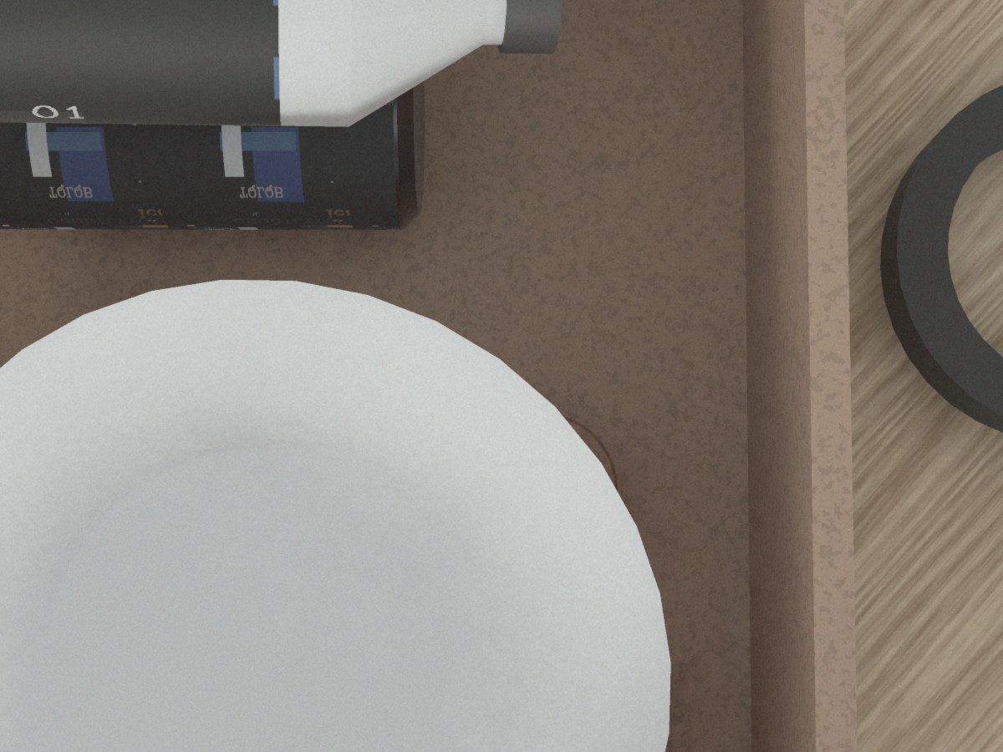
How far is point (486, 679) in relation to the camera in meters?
0.445

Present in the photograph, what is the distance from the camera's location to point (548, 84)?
55.0cm

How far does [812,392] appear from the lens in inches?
16.60

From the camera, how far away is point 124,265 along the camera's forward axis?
21.46 inches

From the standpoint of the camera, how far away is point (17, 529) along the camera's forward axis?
439 mm

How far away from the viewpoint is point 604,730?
0.435 metres

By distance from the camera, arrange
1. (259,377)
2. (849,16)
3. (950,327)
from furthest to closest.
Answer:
(849,16)
(950,327)
(259,377)

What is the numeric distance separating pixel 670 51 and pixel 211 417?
0.642 ft

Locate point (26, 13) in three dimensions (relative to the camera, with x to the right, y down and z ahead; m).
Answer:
(-0.106, -0.081, 0.415)

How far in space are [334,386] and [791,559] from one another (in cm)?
11.8

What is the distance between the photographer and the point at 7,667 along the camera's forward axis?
0.447m

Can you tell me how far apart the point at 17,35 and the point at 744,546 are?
0.247m

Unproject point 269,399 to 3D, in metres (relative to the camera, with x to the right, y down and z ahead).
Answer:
(-0.054, 0.006, 0.433)

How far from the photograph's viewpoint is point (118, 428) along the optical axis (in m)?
0.435

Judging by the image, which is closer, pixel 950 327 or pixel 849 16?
pixel 950 327

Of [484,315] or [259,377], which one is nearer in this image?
[259,377]

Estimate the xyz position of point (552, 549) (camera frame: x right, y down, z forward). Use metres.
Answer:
(0.012, 0.040, 0.432)

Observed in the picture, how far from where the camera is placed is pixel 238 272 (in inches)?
21.44

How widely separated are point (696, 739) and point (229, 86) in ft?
0.752

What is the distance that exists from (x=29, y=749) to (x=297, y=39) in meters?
0.182

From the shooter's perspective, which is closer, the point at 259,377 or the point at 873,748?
the point at 259,377

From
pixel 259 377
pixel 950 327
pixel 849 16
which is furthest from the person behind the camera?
pixel 849 16

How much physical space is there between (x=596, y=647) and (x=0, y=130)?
8.08 inches
